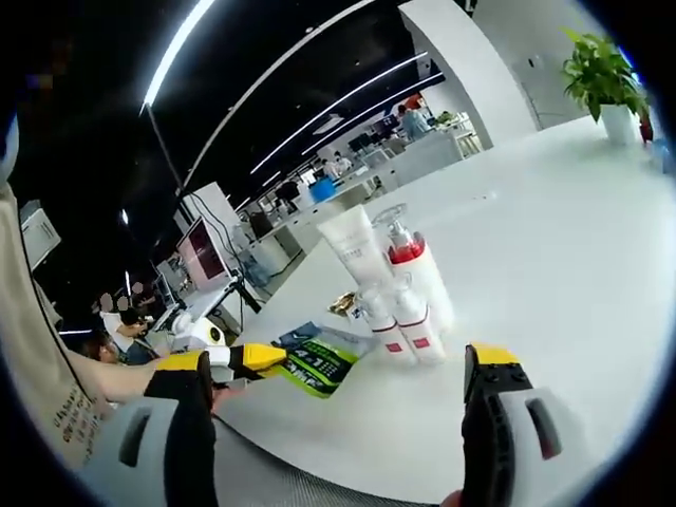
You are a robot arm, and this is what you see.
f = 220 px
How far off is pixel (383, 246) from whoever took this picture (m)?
0.229 m.
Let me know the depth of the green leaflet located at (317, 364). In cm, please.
21.3 cm.
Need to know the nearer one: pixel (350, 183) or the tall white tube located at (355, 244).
The tall white tube located at (355, 244).
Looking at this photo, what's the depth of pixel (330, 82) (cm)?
304.8 cm.
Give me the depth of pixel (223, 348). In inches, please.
8.3 in.
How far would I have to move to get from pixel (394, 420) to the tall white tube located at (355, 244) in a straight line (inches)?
7.7 in.
